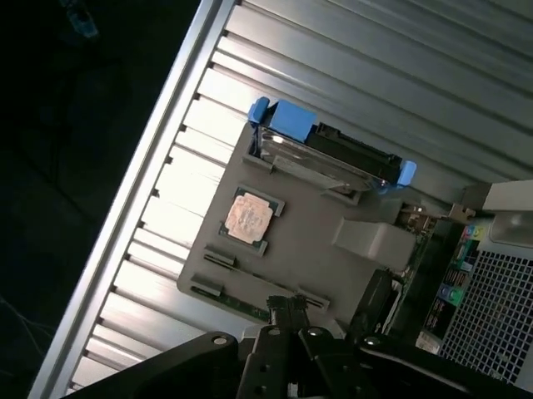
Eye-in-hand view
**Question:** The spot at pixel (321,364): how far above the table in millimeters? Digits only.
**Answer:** 287

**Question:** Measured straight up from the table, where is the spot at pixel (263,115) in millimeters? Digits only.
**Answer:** 160

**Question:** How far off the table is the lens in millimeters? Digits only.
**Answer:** 372

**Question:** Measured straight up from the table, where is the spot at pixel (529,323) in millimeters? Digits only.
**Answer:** 132

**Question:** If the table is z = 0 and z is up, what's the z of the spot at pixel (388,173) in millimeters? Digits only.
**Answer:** 154

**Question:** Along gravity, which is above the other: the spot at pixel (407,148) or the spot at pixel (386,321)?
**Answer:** spot at pixel (386,321)

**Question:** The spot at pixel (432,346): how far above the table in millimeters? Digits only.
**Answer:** 44

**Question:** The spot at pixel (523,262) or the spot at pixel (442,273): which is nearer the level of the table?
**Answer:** spot at pixel (442,273)

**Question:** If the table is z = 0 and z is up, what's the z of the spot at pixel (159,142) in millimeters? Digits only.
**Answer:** 0

